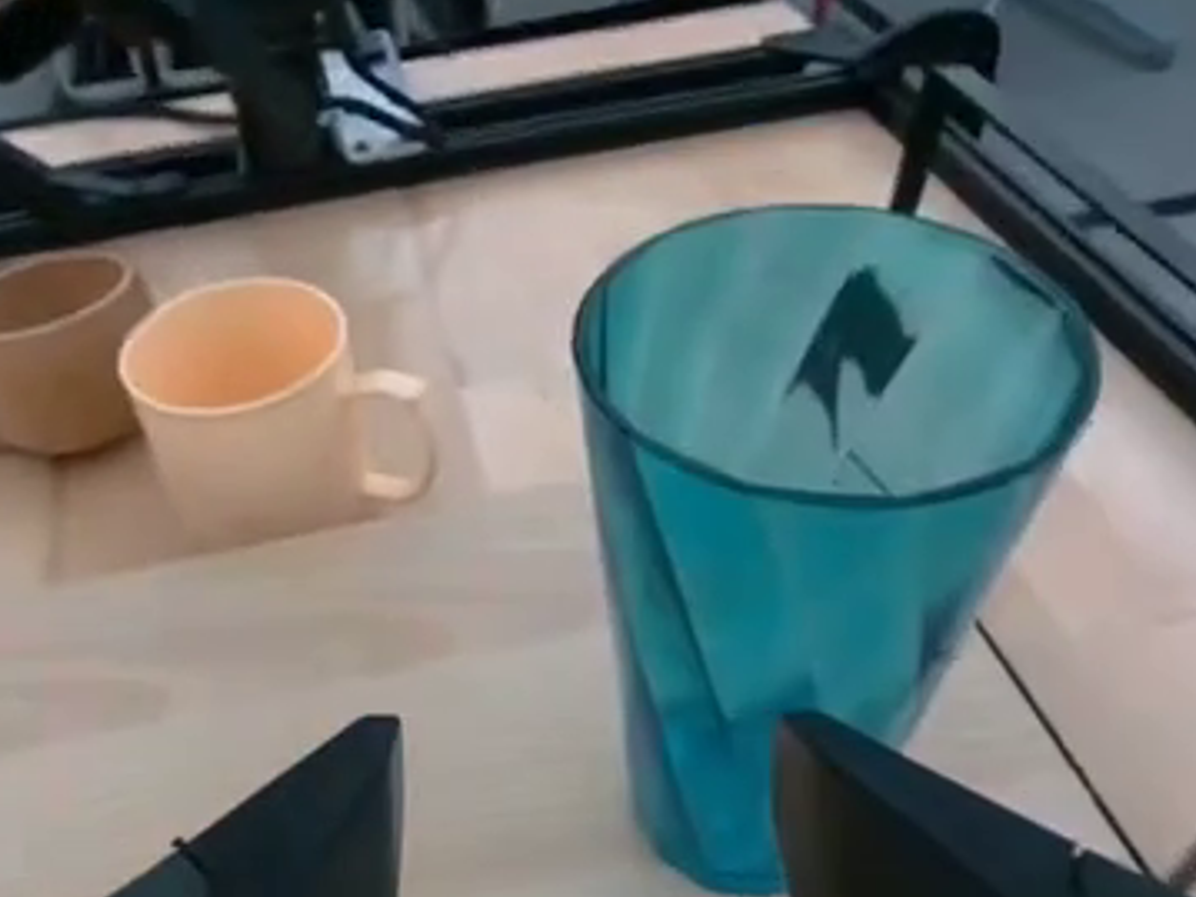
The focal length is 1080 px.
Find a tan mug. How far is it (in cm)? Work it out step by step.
Position in the image: (288, 398)
Opposite edges: (150, 448), (369, 370)
Apparent span = sqrt((369 - 150)**2 + (448 - 370)**2) = 232 px
Actual span ~ 8.6 cm
Depth = focal length * actual span / apparent span = 1080 * 8.6 / 232 = 40.0 cm
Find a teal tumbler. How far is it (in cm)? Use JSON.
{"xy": [834, 361], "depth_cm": 23.2}
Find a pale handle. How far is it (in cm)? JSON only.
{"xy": [384, 385], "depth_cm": 39.8}
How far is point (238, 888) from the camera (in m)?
0.069
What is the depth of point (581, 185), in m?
0.644
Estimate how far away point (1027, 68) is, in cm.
252.0
